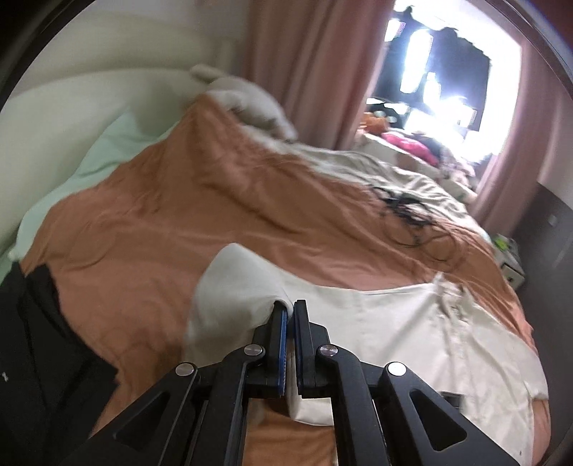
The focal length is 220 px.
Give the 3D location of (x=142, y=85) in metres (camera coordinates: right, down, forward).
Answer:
(-0.534, -0.601, 0.510)

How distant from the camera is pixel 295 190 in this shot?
1.923 feet

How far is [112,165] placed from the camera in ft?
1.517

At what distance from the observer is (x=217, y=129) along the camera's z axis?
539mm

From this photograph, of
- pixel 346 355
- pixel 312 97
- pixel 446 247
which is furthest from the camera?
pixel 312 97

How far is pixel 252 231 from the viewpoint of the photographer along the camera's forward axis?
514mm

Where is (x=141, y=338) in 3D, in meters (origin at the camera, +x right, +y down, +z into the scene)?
(-0.212, 0.132, 0.253)

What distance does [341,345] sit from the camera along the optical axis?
1.084 feet

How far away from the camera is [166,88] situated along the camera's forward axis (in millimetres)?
631

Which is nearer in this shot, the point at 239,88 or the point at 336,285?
the point at 336,285

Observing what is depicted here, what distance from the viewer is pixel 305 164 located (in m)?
0.659

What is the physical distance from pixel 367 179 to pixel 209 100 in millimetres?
681

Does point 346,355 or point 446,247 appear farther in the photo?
point 446,247

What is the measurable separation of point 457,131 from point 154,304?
105.79 inches

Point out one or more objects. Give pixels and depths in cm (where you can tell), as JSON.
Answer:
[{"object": "large cream shirt", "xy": [411, 329], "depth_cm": 38.5}, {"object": "black garment", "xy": [36, 340]}, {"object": "orange bedspread", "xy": [178, 214], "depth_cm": 49.2}, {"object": "white plush", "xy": [250, 100], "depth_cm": 64.2}, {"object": "small nightstand", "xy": [512, 265]}]

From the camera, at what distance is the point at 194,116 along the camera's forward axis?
525 mm

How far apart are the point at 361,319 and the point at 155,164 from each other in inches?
26.50

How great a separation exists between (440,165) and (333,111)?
2.895 ft
